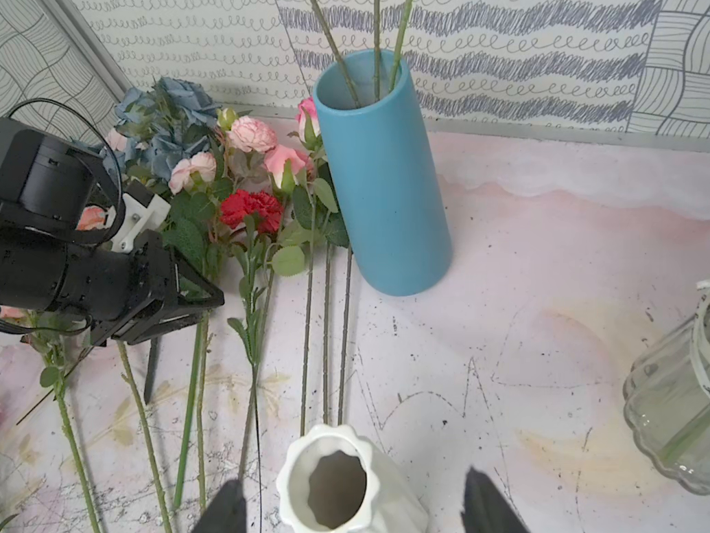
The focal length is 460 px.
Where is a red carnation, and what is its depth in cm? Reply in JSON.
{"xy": [243, 202], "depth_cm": 50.8}
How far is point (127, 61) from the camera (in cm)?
78.4
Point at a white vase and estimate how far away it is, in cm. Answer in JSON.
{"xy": [325, 506], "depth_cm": 24.3}
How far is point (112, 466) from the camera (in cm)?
44.9
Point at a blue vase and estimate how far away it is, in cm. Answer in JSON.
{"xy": [376, 139], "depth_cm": 32.3}
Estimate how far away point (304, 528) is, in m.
0.211
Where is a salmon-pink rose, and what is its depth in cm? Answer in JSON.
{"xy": [202, 165], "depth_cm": 55.2}
